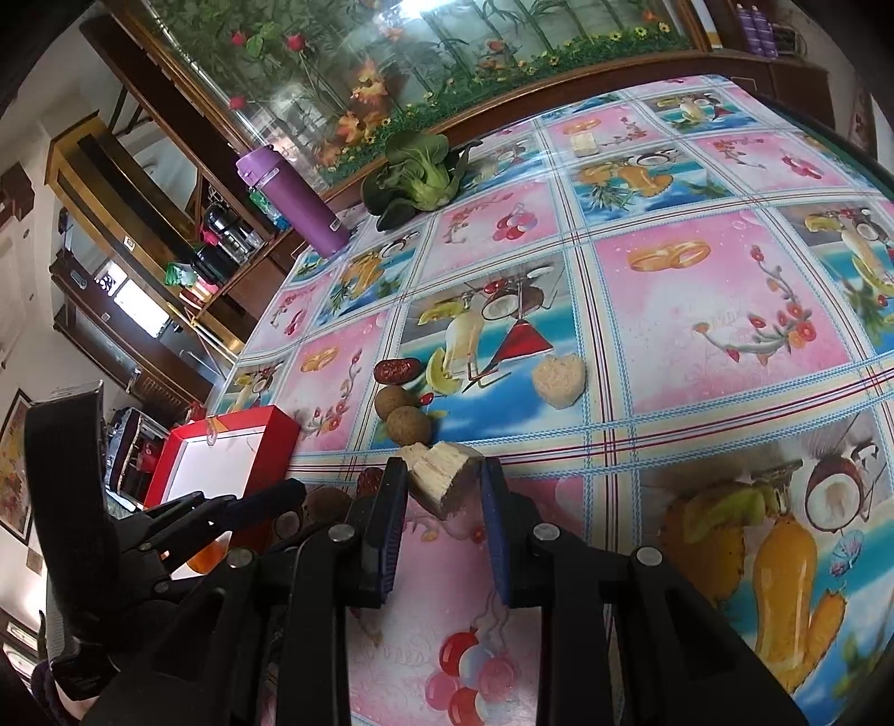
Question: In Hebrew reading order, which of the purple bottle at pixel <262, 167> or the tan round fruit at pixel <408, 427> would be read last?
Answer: The purple bottle

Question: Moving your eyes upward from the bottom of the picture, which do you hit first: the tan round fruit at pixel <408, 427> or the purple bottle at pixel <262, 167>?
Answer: The tan round fruit

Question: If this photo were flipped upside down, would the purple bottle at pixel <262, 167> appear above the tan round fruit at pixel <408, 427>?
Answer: No

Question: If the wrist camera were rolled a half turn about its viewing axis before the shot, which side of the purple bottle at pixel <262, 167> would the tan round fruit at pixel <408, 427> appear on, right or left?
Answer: Left

